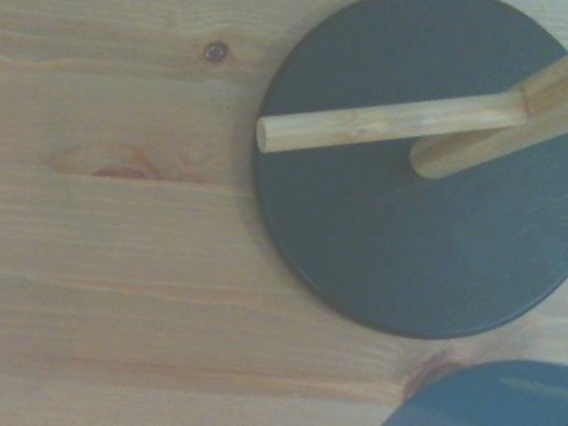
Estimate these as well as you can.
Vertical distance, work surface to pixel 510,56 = 0.016 m.
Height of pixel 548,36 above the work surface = 0.016 m.
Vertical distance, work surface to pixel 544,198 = 0.015 m.
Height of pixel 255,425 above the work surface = 0.000 m.
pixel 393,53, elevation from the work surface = 0.016 m.
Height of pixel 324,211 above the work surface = 0.015 m.
